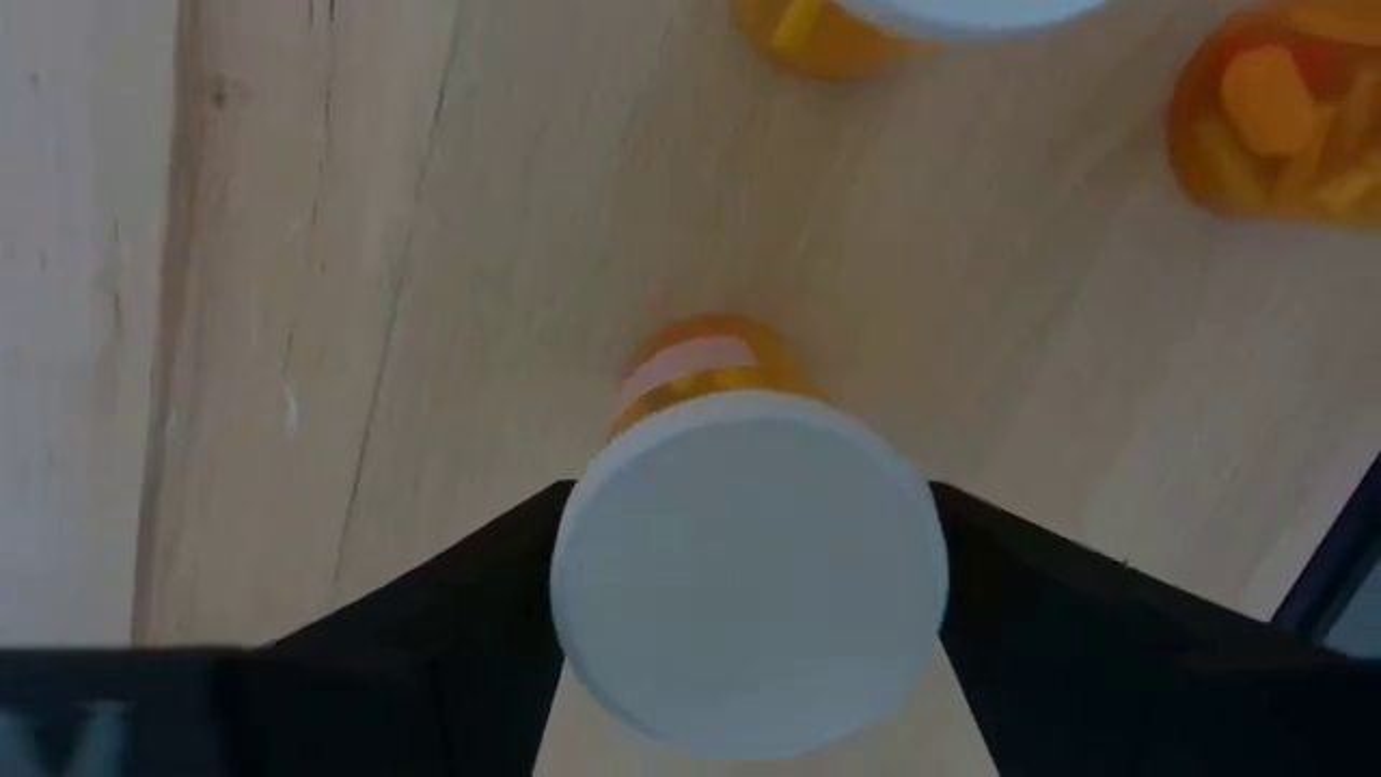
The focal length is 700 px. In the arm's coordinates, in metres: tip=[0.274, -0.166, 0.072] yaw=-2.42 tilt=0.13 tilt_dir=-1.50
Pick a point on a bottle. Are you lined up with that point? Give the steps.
Bottle: at (749, 566)
Spot straight below the gripper: (759, 516)
Offset right in the picture: about -0.006 m
Offset up in the picture: about 0.008 m (measured in the arm's xy plane; from this camera angle, the point appears below the landing spot)
Picture right, in the arm's axes = (cos(yaw), sin(yaw)) = (cos(-2.42), sin(-2.42)) = (-0.751, -0.661)
Picture up, in the arm's axes = (-sin(yaw), cos(yaw)) = (0.661, -0.751)
Move = offset right * picture right + offset up * picture up = -0.006 * (-0.751, -0.661) + 0.008 * (0.661, -0.751) = (0.010, -0.002) m
Goal = tip + move = (0.274, -0.166) + (0.010, -0.002) = (0.284, -0.168) m
Distance to move = sqrt(0.010^2 + (-0.002)^2) = 0.010 m
Lined up (within 0.02 m)? 0.010 < 0.02, so yes
